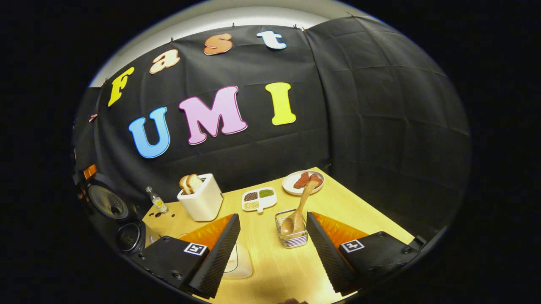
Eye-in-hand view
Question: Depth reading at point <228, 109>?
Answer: approx. 27.9 in

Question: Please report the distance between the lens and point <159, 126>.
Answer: approx. 22.6 in

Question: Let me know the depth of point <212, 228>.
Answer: approx. 4.0 in

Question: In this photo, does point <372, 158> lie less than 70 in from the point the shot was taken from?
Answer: yes

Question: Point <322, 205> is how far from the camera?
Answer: approx. 18.7 in

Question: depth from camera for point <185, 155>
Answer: approx. 26.7 in

